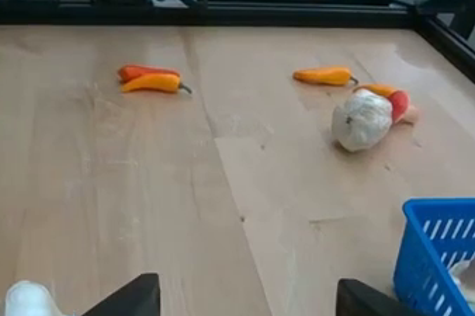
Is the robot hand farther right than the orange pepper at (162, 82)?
yes

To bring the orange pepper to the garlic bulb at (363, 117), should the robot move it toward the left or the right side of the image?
right

